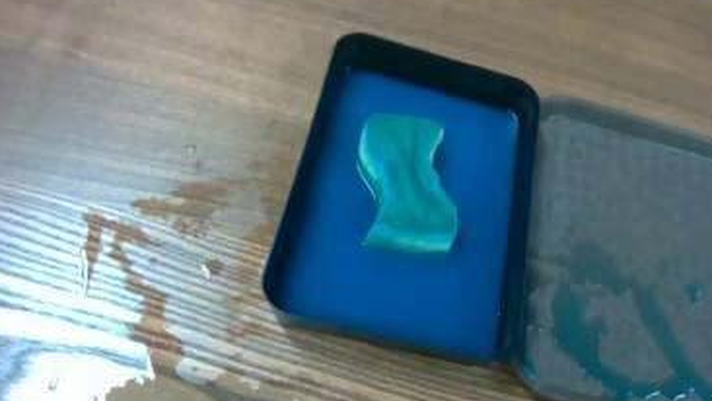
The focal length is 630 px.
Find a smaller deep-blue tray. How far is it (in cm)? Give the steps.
Position in the image: (434, 302)
Edges: (298, 172), (528, 223)
Apparent size = √((528 - 298)² + (223 - 172)²) = 236 px
Actual size ≈ 19.1 cm
Distance = focal length · actual size / apparent size = 630 · 19.1 / 236 = 51.0 cm
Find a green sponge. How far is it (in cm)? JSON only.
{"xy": [417, 213], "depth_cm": 48.9}
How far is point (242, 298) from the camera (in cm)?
45.8
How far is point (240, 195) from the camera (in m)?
0.494
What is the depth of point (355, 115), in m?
0.547
